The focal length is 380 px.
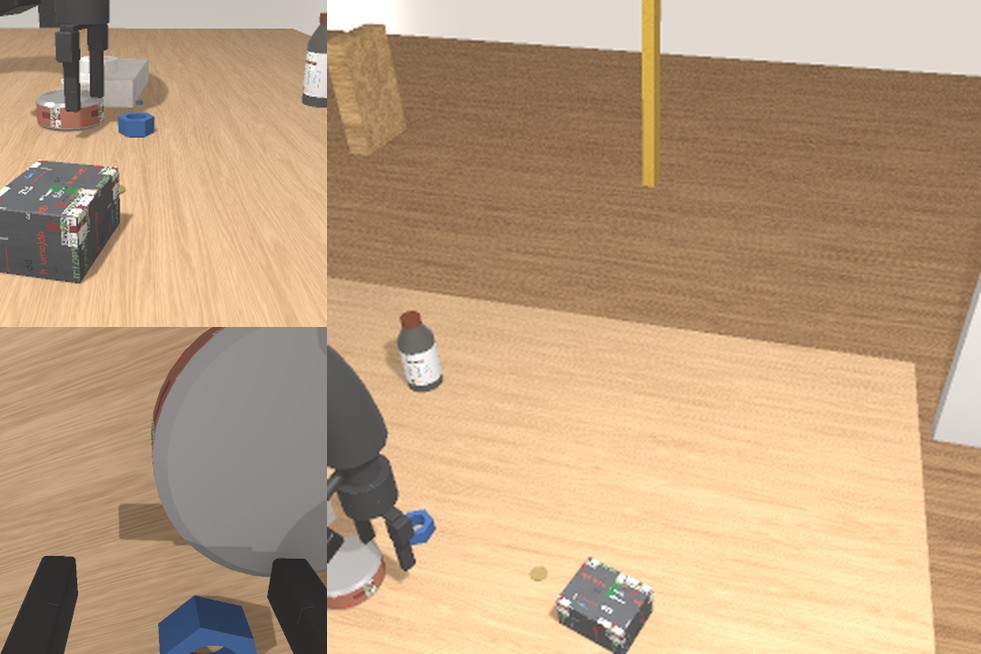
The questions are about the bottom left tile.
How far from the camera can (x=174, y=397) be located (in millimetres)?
106

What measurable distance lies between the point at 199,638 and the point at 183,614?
0.049 ft

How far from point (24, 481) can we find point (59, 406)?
3.3cm

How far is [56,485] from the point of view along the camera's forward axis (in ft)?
0.487

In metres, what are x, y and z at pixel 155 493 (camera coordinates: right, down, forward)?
(-0.003, 0.001, 0.152)

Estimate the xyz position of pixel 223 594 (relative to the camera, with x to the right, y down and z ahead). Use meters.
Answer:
(0.026, 0.046, 0.171)

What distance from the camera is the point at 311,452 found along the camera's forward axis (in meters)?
0.112

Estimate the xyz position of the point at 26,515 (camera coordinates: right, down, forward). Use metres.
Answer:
(-0.056, 0.010, 0.152)

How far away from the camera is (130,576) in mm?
166

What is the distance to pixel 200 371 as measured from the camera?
10.2 cm

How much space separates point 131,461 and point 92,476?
0.016 m

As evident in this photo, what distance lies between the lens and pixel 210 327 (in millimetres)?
130

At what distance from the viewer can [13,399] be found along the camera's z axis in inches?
5.32

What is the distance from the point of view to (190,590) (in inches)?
6.69

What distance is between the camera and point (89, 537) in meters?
0.158
